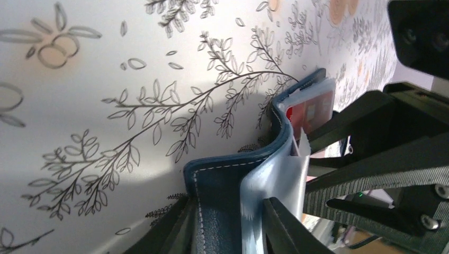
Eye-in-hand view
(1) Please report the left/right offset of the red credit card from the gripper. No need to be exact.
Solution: 0.05 m to the right
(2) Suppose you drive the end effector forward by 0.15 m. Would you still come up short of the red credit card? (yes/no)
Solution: no
